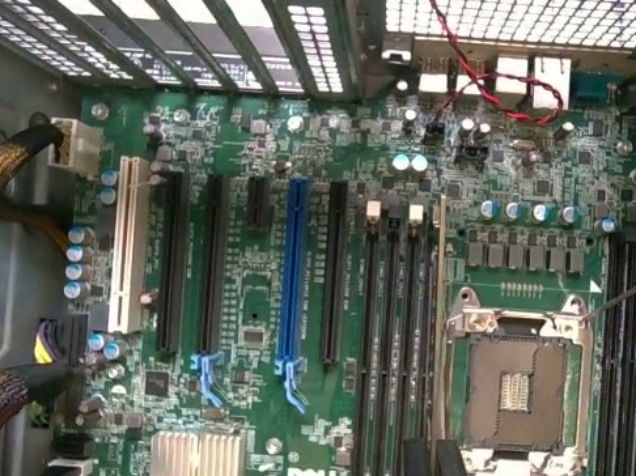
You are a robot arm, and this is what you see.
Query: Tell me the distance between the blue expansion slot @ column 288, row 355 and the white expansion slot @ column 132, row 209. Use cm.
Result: 10.3
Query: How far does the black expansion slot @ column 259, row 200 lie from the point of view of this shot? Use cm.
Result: 25.8
